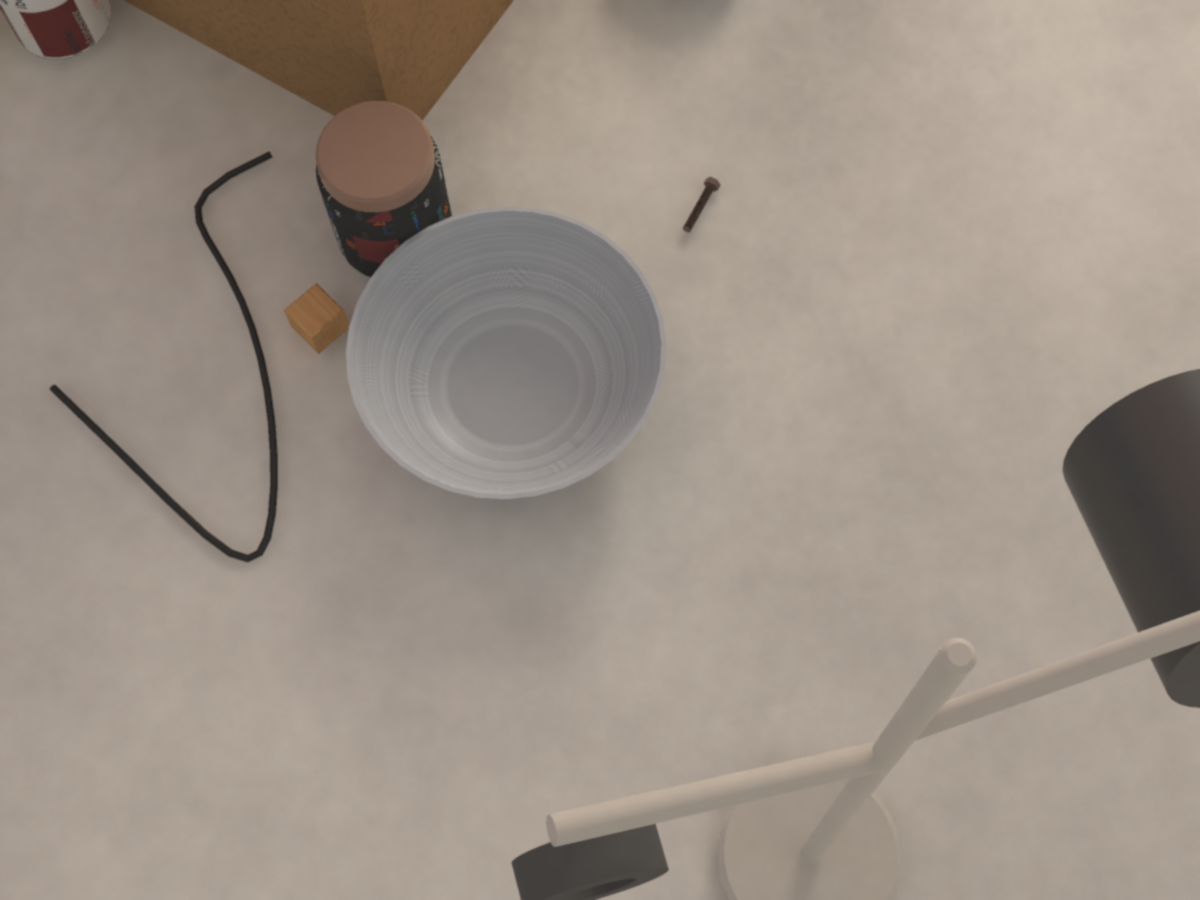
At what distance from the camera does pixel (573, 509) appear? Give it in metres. 1.013 m
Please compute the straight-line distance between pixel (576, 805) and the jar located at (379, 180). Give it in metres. 0.377 m
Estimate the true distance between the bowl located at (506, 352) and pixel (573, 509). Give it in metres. 0.111 m
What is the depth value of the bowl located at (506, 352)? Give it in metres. 1.047 m
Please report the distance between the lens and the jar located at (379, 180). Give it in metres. 0.979 m
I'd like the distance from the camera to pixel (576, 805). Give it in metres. 0.950 m
